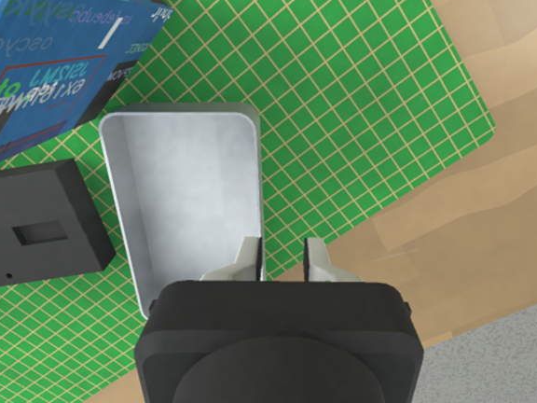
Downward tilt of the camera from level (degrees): 63 deg
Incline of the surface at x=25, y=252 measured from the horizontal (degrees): 0 deg
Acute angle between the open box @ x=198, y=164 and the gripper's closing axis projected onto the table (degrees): 88 deg
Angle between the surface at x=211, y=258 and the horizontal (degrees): 0 deg
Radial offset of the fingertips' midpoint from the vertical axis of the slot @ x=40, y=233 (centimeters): 15.3 cm
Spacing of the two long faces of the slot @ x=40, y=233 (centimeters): 1.4 cm
